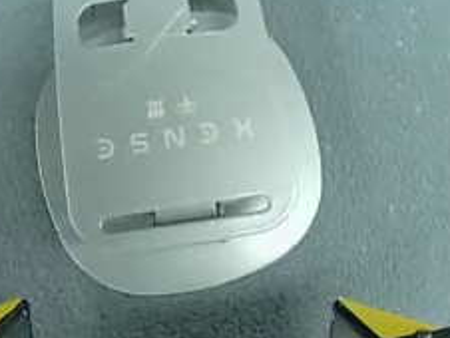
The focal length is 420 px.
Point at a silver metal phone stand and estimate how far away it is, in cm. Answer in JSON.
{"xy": [172, 140], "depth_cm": 10.7}
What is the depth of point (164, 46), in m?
0.111
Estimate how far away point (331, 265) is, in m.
0.124
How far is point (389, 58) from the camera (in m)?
0.131
